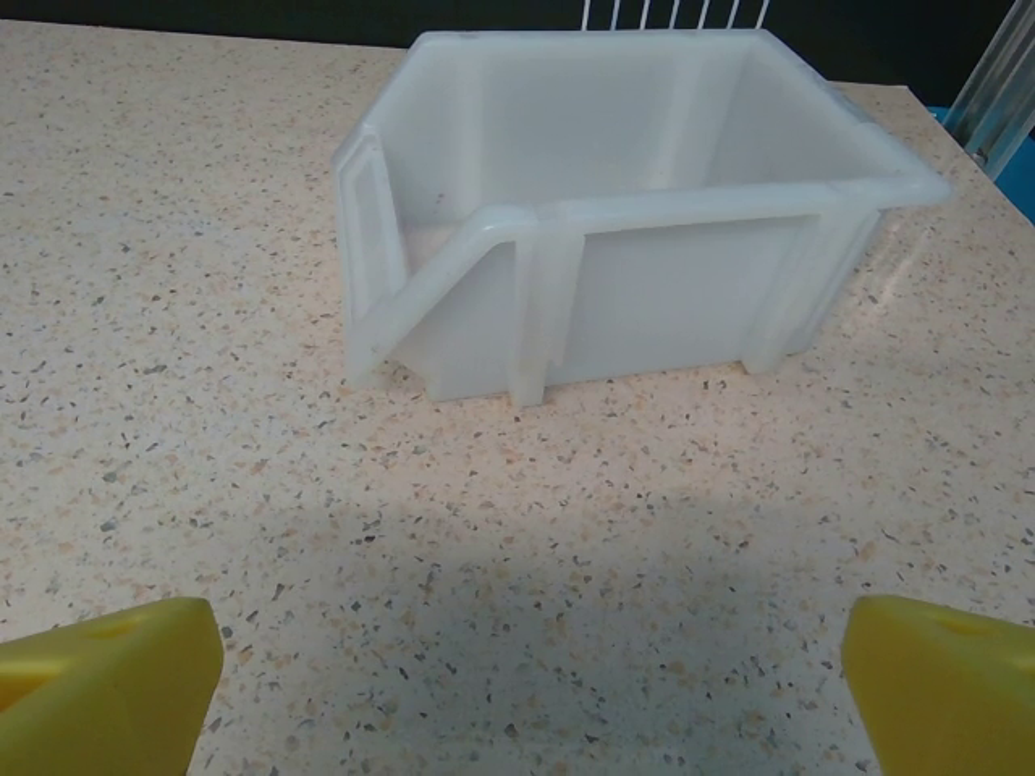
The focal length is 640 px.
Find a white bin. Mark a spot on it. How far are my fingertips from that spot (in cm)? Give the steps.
Where the fingertips would meet: at (529, 629), depth ~ 9.3 cm
White bin: at (573, 206), depth ~ 16.3 cm
Ahead = object depth - fingertip depth = 16.3 - 9.3 = 7.0 cm
Right of the fingertips ~ 1.2 cm
Down from the fingertips ~ -8.3 cm
Total distance = sqrt(ahead**2 + right**2 + down**2) = sqrt(7.0**2 + 1.2**2 + (-8.3)**2) = 10.9 cm
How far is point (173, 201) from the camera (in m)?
0.282
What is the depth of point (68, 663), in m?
0.070
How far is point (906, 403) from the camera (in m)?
0.236
